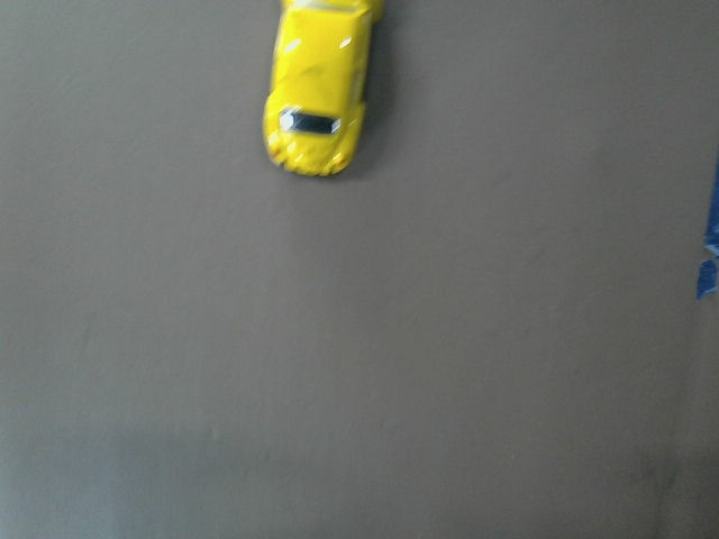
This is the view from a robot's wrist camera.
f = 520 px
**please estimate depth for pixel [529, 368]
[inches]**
11.6 inches

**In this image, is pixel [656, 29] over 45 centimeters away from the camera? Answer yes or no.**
No

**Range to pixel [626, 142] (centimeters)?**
28.0 centimeters

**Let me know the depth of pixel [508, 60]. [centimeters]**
27.7 centimeters

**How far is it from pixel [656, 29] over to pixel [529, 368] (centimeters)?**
19.4 centimeters

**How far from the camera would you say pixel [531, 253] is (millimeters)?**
287 millimeters

